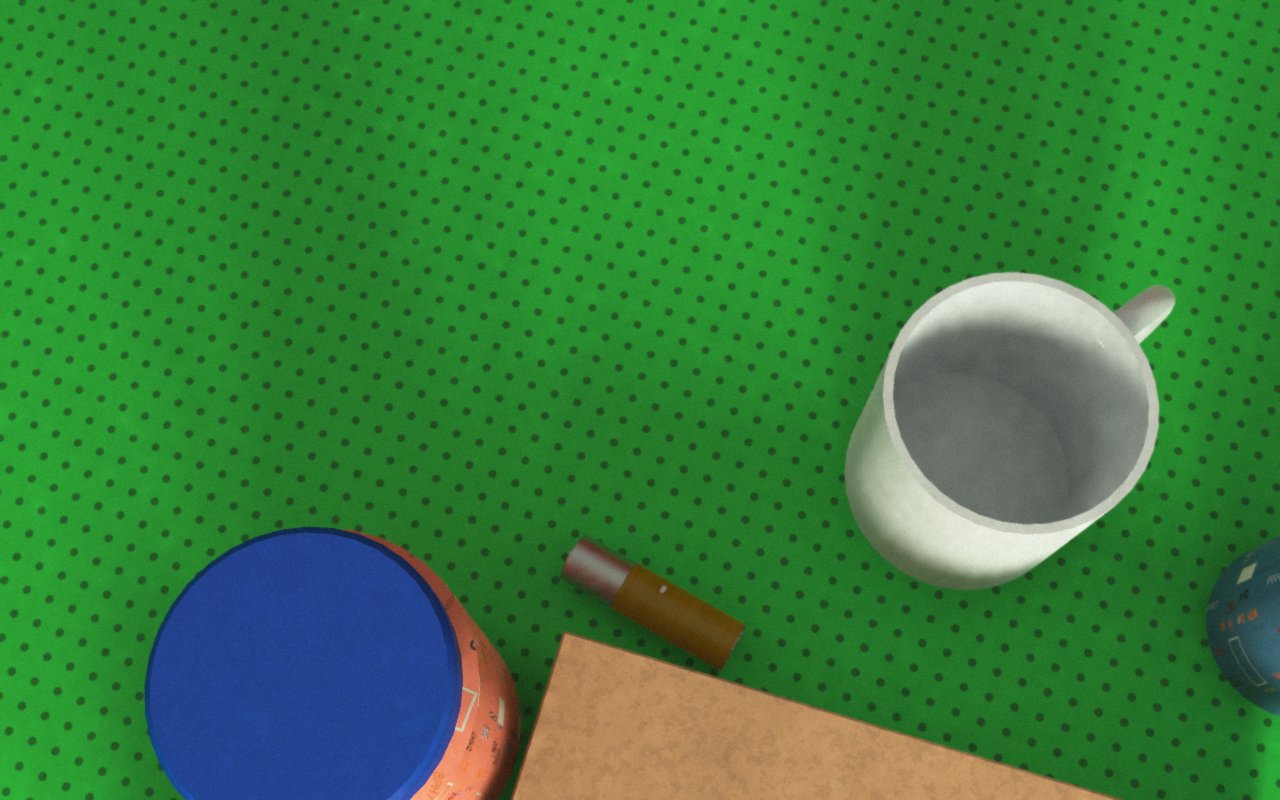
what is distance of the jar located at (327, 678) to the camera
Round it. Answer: about 14 inches
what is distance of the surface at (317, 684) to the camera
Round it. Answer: about 14 inches
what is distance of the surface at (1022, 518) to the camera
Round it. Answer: about 21 inches
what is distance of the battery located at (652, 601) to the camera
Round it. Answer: about 20 inches
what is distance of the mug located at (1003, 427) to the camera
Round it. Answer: about 21 inches
